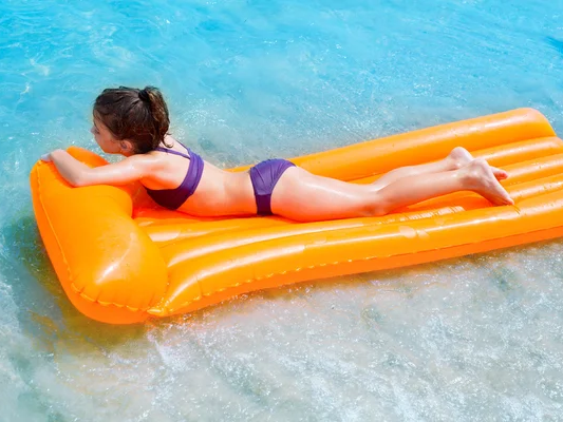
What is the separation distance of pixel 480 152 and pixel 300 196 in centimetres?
103

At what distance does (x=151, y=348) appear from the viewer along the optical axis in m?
2.47

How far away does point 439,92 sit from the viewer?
14.6ft

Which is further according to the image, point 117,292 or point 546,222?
point 546,222

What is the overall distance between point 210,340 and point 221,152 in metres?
1.45

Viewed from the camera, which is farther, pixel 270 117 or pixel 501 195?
pixel 270 117

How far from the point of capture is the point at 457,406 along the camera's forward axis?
237 centimetres

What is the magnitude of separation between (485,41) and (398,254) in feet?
9.58

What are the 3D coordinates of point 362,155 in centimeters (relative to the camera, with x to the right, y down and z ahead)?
(39, -27, 322)

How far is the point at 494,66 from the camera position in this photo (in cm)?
477

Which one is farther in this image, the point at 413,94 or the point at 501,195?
the point at 413,94

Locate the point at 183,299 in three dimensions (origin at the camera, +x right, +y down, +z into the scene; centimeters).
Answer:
(-37, 33, 248)

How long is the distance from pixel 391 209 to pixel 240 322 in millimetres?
864

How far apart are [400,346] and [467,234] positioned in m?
0.60

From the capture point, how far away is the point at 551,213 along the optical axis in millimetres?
2928

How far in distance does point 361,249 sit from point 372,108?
171 cm

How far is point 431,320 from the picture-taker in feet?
8.84

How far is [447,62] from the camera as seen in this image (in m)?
4.78

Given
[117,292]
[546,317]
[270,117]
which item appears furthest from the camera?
[270,117]

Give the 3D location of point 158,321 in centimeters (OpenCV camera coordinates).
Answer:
(-47, 43, 256)

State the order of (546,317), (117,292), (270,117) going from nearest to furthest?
(117,292) < (546,317) < (270,117)

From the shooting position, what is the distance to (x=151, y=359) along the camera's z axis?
2439 mm

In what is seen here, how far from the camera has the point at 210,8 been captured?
524 cm
